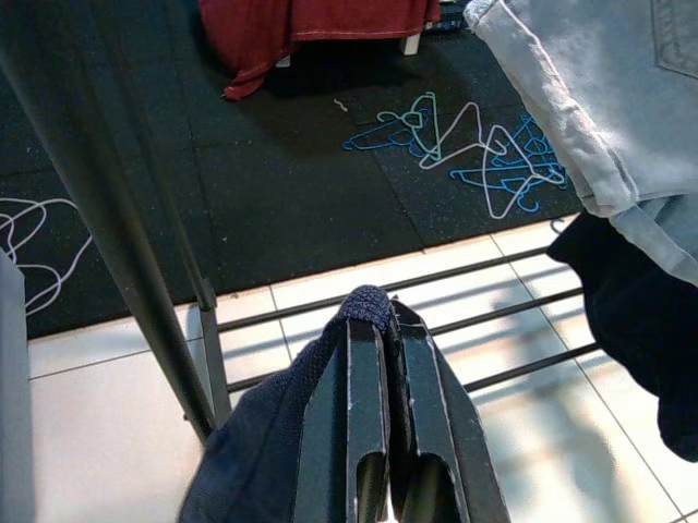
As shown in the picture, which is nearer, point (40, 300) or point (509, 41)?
point (509, 41)

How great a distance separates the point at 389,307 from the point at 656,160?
0.289 meters

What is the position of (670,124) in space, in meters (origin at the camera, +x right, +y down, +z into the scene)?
(0.205, -0.086, 0.289)

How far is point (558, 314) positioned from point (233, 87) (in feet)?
3.432

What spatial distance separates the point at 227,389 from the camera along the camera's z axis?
0.667m

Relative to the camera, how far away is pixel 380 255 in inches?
39.47

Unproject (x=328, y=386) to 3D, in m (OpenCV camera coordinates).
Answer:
(-0.005, 0.022, 0.075)

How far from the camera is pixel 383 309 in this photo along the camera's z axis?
95 millimetres

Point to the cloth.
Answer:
(272, 458)

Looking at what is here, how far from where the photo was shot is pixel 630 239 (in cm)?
37.6

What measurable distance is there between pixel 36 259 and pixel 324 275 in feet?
1.941

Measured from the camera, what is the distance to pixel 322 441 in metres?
0.065

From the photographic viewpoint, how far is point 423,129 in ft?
4.227

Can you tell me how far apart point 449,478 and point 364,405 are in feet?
0.053

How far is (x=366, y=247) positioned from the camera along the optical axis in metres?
1.009

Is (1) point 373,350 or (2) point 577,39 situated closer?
(1) point 373,350

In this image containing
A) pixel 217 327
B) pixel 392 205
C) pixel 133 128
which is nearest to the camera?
pixel 133 128

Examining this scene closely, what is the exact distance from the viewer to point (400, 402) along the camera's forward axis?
0.241ft
